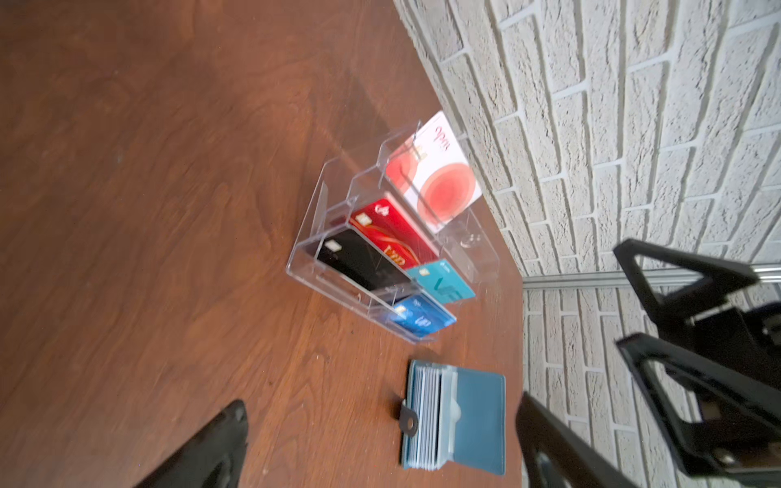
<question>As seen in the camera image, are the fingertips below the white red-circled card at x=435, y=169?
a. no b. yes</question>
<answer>b.</answer>
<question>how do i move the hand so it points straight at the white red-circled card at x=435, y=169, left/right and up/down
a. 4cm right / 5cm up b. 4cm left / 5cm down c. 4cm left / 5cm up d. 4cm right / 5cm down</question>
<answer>a.</answer>
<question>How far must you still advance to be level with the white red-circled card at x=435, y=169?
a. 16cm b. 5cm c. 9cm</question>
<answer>a.</answer>
